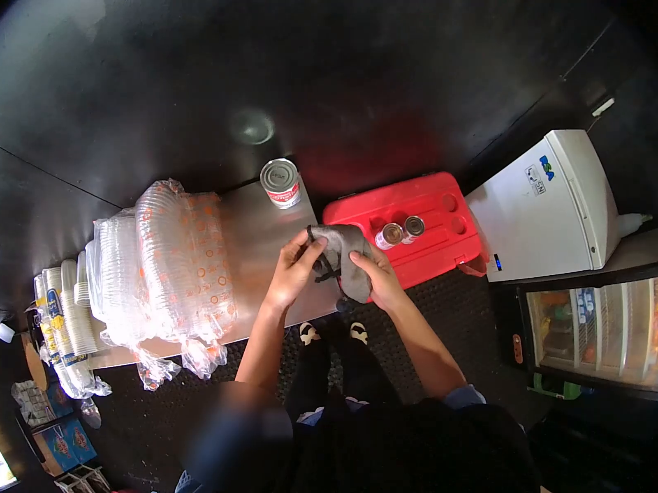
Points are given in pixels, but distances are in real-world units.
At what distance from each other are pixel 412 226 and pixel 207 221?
64.5 centimetres

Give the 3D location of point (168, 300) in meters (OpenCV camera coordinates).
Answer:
(-0.265, 0.089, 0.351)

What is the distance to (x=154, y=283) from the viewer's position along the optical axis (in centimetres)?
35.1

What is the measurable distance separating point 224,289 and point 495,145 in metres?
1.111

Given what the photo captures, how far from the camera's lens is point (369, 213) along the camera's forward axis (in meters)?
0.929

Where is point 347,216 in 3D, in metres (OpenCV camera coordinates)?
(0.069, -0.109, 0.915)

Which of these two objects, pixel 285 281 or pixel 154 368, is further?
pixel 154 368

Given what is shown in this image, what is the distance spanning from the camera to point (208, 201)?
0.492 meters

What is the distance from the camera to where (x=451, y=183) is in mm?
995

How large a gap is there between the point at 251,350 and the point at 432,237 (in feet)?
2.694

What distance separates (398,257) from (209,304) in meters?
0.687

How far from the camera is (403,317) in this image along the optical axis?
36.3 centimetres

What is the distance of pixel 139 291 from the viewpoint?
37.2 centimetres

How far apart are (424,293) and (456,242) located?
0.464m

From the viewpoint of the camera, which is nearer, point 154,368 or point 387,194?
point 154,368

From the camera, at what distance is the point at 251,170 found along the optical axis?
0.549 meters

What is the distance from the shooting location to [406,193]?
964 mm

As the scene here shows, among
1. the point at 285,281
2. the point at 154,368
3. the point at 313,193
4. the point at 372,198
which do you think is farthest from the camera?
the point at 372,198

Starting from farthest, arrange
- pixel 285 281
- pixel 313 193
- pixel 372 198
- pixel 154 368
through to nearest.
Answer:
pixel 372 198, pixel 313 193, pixel 154 368, pixel 285 281

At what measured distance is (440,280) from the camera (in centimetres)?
133.3

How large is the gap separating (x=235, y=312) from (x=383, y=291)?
30.8cm

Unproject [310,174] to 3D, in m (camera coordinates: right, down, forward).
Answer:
(-0.052, -0.210, 0.715)
